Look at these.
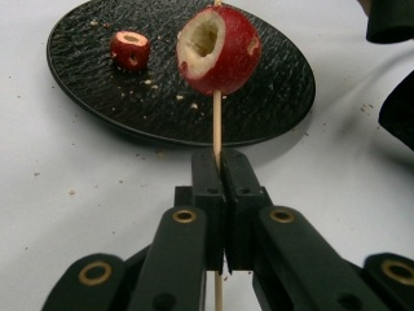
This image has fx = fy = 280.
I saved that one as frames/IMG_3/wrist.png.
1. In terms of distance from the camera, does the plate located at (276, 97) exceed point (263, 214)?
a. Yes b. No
a. Yes
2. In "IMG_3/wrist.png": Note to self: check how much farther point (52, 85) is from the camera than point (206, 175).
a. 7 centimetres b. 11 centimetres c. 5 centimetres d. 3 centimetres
b. 11 centimetres
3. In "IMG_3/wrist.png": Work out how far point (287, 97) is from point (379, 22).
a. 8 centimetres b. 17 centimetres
a. 8 centimetres
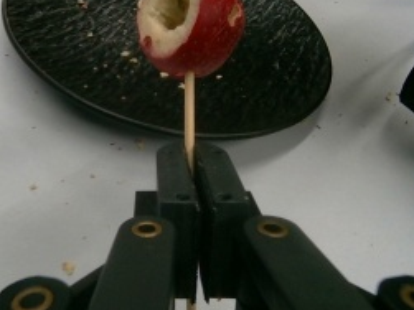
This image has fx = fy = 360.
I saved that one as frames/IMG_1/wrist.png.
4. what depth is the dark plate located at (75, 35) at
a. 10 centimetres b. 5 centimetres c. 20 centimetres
c. 20 centimetres
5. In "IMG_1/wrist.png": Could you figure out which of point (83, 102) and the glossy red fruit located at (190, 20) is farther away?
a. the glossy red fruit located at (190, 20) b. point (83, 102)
b. point (83, 102)
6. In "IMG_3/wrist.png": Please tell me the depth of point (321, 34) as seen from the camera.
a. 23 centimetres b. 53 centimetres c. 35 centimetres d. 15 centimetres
c. 35 centimetres
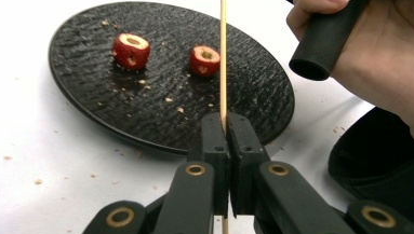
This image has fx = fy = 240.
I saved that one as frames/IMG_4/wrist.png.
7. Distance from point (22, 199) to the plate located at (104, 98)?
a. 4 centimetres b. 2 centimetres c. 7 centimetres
c. 7 centimetres
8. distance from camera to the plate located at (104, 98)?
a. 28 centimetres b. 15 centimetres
b. 15 centimetres
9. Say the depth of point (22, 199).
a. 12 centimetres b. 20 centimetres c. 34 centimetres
a. 12 centimetres
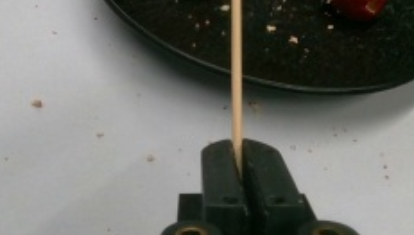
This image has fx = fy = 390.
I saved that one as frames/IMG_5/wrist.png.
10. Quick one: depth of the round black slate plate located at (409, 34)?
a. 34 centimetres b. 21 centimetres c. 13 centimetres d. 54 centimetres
b. 21 centimetres
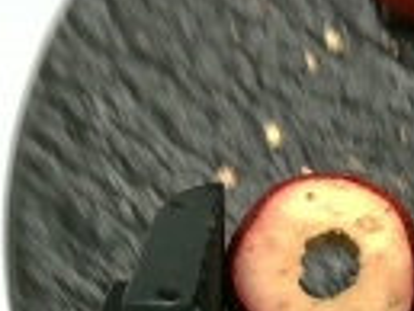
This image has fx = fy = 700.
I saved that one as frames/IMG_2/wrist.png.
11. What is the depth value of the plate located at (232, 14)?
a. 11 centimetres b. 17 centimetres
b. 17 centimetres
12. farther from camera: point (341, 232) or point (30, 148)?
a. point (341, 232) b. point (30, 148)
b. point (30, 148)
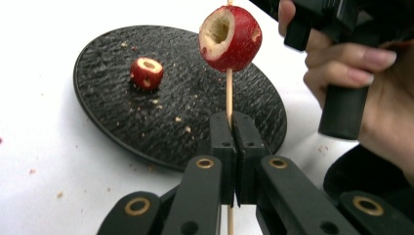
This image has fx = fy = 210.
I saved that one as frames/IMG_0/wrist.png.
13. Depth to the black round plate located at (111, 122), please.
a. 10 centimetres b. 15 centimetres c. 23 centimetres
b. 15 centimetres
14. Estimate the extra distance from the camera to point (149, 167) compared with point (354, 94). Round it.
3 centimetres
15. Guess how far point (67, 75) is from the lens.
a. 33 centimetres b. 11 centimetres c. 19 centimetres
c. 19 centimetres
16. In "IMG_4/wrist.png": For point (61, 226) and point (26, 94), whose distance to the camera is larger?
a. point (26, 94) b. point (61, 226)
a. point (26, 94)
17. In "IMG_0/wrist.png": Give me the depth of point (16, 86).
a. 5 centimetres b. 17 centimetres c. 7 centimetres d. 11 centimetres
b. 17 centimetres
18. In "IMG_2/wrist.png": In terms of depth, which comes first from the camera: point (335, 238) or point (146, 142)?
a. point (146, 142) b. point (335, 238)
b. point (335, 238)
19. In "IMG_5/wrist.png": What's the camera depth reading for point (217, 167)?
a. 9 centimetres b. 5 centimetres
a. 9 centimetres
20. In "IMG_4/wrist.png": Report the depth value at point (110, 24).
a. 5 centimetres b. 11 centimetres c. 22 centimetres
c. 22 centimetres
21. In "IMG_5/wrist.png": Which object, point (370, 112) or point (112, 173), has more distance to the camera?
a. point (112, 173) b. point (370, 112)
b. point (370, 112)
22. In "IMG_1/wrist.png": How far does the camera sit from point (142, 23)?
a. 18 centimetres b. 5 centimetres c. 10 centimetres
c. 10 centimetres
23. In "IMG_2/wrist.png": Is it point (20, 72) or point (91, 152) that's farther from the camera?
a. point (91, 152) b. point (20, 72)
b. point (20, 72)
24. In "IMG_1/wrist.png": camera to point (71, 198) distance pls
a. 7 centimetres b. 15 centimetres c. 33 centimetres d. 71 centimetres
b. 15 centimetres
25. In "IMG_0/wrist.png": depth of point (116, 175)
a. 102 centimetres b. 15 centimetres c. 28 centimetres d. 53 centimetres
b. 15 centimetres
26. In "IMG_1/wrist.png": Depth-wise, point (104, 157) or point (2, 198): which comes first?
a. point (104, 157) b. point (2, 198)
b. point (2, 198)
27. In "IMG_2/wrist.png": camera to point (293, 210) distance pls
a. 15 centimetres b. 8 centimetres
b. 8 centimetres
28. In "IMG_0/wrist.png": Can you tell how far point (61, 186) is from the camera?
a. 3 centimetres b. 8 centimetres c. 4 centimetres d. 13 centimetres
d. 13 centimetres
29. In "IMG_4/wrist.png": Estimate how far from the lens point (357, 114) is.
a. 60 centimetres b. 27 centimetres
b. 27 centimetres
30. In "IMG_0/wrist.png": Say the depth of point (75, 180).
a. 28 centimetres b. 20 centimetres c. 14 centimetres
c. 14 centimetres
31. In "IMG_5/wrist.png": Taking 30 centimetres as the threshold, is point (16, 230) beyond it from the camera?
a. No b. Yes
a. No
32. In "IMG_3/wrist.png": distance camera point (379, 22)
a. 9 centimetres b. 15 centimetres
b. 15 centimetres
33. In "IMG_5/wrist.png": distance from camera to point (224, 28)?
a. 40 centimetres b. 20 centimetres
b. 20 centimetres
